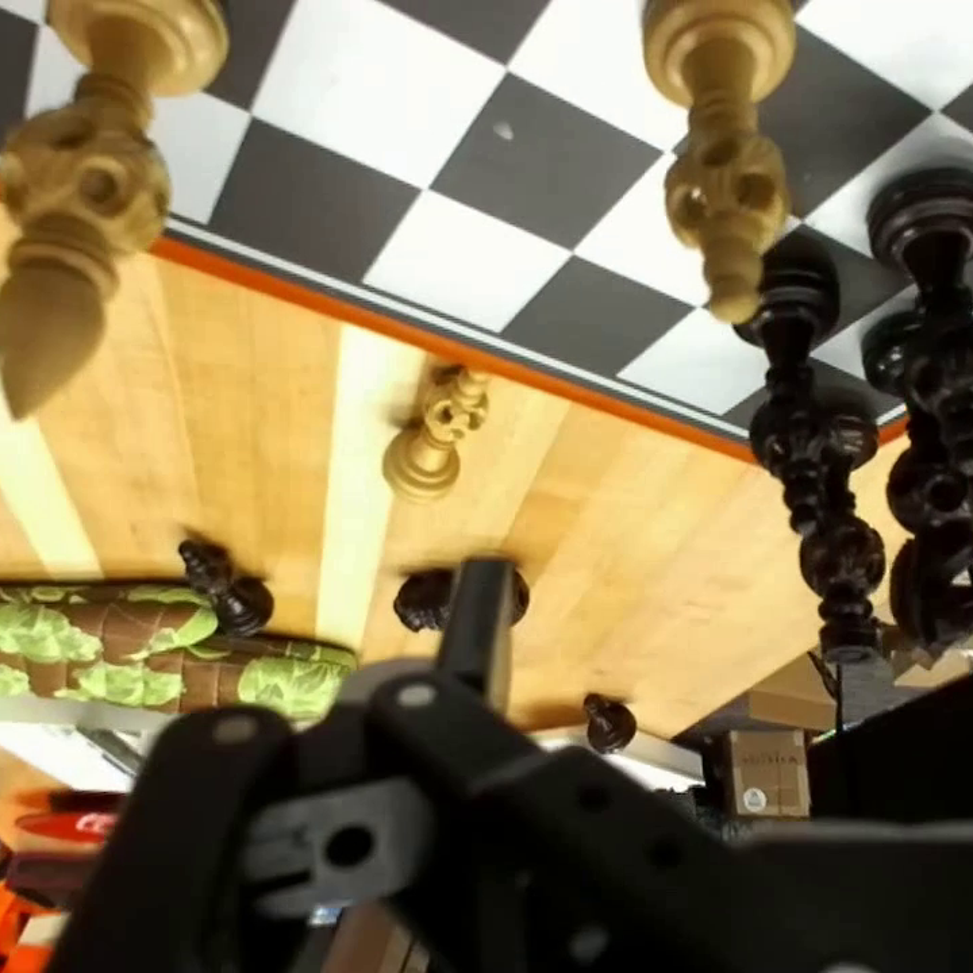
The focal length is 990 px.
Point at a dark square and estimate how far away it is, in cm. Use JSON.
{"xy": [543, 166], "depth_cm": 22.0}
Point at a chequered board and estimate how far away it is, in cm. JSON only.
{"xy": [418, 153], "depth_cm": 21.7}
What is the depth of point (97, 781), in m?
0.778
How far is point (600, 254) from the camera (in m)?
0.247
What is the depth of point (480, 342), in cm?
28.0
